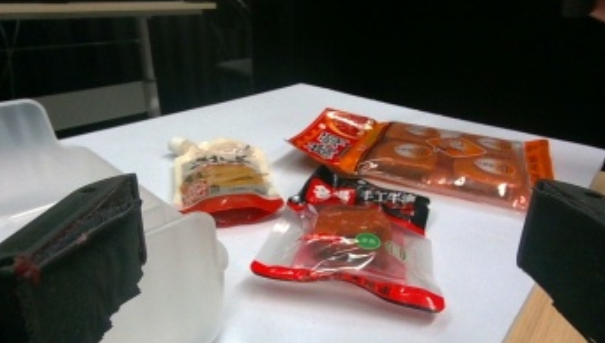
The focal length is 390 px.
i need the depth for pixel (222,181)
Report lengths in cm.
Approximately 33.7 cm.
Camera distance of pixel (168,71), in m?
It's roughly 2.393 m from the lens.
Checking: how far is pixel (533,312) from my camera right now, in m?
Somewhere near 0.238 m.
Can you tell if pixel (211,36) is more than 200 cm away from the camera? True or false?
true
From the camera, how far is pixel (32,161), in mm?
Estimated at 296 mm.
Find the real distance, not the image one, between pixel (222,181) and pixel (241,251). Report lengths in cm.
About 8.2 cm, straight-line.
